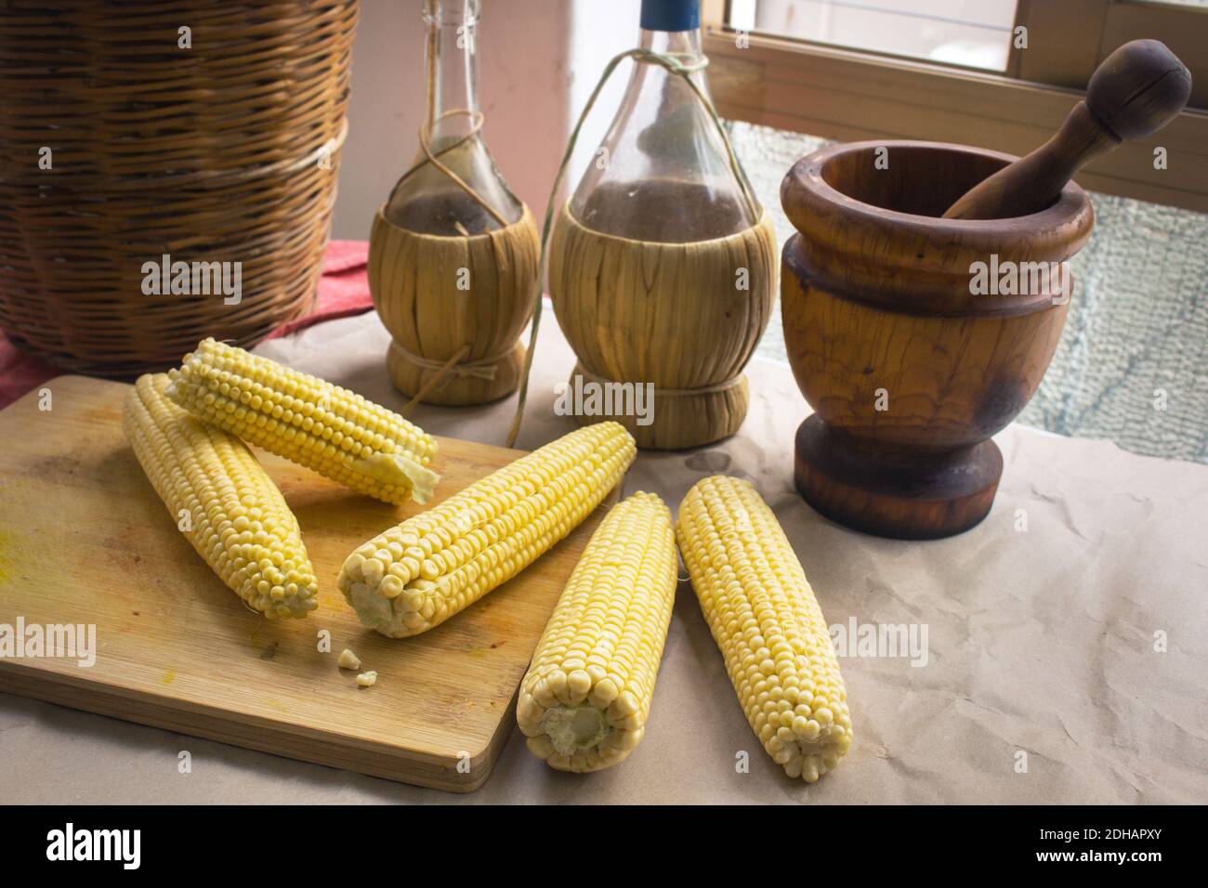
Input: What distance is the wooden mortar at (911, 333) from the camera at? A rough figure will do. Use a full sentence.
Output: In this image, the depth of the wooden mortar at (911, 333) is roughly 75 centimetres.
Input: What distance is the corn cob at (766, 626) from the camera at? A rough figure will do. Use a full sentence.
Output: In this image, the depth of the corn cob at (766, 626) is roughly 69 centimetres.
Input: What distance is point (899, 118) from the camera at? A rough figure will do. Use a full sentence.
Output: In this image, the depth of point (899, 118) is roughly 101 centimetres.
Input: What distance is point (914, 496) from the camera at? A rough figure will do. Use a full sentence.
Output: In this image, the depth of point (914, 496) is roughly 80 centimetres.
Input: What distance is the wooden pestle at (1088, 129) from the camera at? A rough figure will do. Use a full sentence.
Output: In this image, the depth of the wooden pestle at (1088, 129) is roughly 74 centimetres.
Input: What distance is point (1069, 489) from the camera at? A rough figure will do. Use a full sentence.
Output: In this image, the depth of point (1069, 489) is roughly 86 centimetres.
